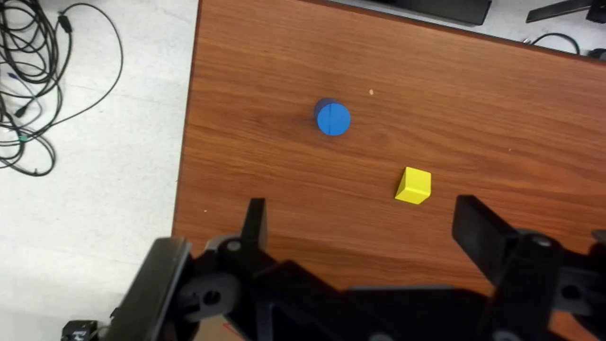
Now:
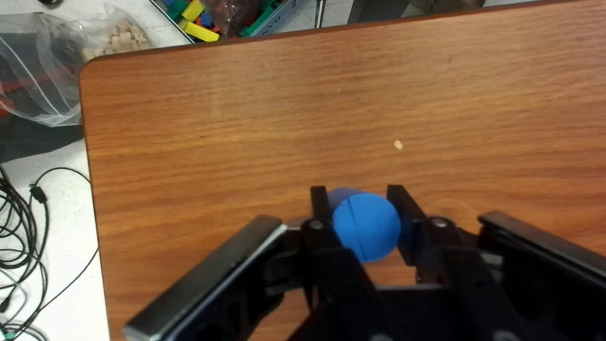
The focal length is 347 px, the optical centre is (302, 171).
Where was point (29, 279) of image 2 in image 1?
[46, 96]
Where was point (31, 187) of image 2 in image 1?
[58, 15]
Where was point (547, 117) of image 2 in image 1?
[454, 103]
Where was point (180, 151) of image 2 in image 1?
[250, 55]
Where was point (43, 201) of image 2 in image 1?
[69, 32]
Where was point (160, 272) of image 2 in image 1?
[220, 119]
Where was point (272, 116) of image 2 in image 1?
[308, 52]
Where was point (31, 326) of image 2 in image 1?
[42, 135]
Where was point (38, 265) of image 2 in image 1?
[55, 87]
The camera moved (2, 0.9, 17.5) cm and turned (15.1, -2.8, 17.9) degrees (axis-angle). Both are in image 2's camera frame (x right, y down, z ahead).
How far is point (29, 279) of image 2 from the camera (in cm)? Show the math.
In image 1: (46, 96)
Lens distortion: small
With the camera's turn undone = (46, 96) rotated by (-15.1, 2.8, -17.9) degrees = (73, 265)
Parallax in x = 73 - 29 = 44 px
Pixels from centre = 73 - 302 = -229 px
Depth = (focal length * move right - pixels from centre * move ahead) / parallax = (347 * 2 - (-229) * 17.5) / 44 = (694 - (-4007.5)) / 44 = 4701.5 / 44 = 106.9 cm
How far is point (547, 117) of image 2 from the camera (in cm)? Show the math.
In image 1: (454, 103)
Lens distortion: small
With the camera's turn undone = (454, 103) rotated by (-15.1, 2.8, -17.9) degrees = (455, 148)
Parallax in x = 455 - 547 = -92 px
Pixels from centre = 455 - 302 = 153 px
Depth = (focal length * move right - pixels from centre * move ahead) / parallax = (347 * 2 - 153 * 17.5) / (-92) = (694 - 2677.5) / (-92) = -1983.5 / (-92) = 21.6 cm
